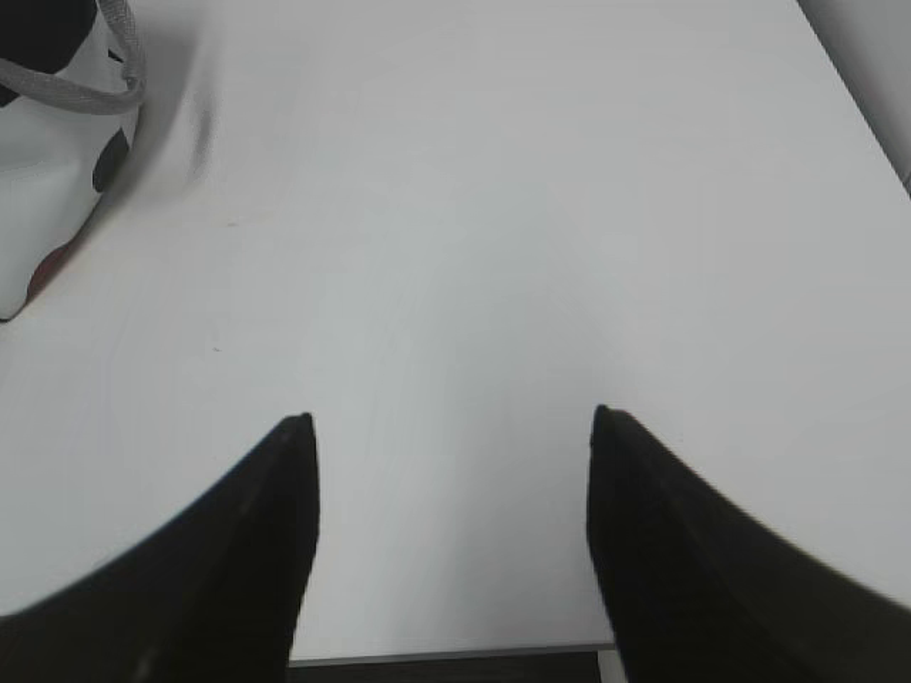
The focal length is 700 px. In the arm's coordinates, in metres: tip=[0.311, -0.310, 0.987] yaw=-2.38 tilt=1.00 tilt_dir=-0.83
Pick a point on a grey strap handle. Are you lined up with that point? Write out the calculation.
Grey strap handle: at (46, 88)
Where the gripper would land if it went straight down: (429, 647)
Gap right in the image ≈ -0.205 m
Gap up in the image ≈ 0.265 m
Image right, in the arm's axes = (cos(yaw), sin(yaw)) = (cos(-2.38), sin(-2.38)) = (-0.724, -0.690)
Image up, in the arm's axes = (-sin(yaw), cos(yaw)) = (0.690, -0.724)
Move = gap right × image right + gap up × image up = -0.205 × (-0.724, -0.690) + 0.265 × (0.690, -0.724) = (0.331, -0.050) m
Goal = tip + move = (0.311, -0.310) + (0.331, -0.050) = (0.642, -0.360) m
Length of the move = √(0.331² + (-0.050)²) = 0.335 m
Lined up (within 0.02 m)? 0.335 ≥ 0.02, so no
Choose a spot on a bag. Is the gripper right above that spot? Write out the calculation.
Bag: at (67, 124)
Where the gripper would land if it went straight down: (429, 647)
Gap right in the image ≈ -0.207 m
Gap up in the image ≈ 0.269 m
Image right, in the arm's axes = (cos(yaw), sin(yaw)) = (cos(-2.38), sin(-2.38)) = (-0.724, -0.690)
Image up, in the arm's axes = (-sin(yaw), cos(yaw)) = (0.690, -0.724)
Move = gap right × image right + gap up × image up = -0.207 × (-0.724, -0.690) + 0.269 × (0.690, -0.724) = (0.335, -0.052) m
Goal = tip + move = (0.311, -0.310) + (0.335, -0.052) = (0.646, -0.362) m
Length of the move = √(0.335² + (-0.052)²) = 0.339 m
Lined up (within 0.02 m)? 0.339 ≥ 0.02, so no
